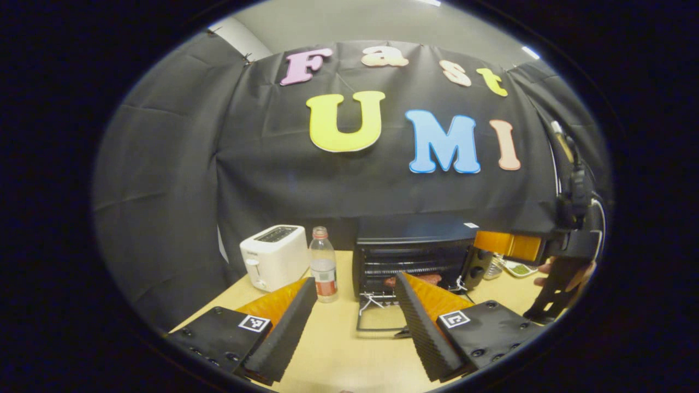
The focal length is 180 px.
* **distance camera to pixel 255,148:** 68.5 cm
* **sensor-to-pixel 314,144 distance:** 67.2 cm
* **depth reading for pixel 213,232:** 63.2 cm
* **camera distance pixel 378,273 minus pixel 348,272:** -12.0 cm
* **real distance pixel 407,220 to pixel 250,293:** 53.7 cm
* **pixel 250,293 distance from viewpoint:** 39.0 cm
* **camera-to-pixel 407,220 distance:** 49.3 cm
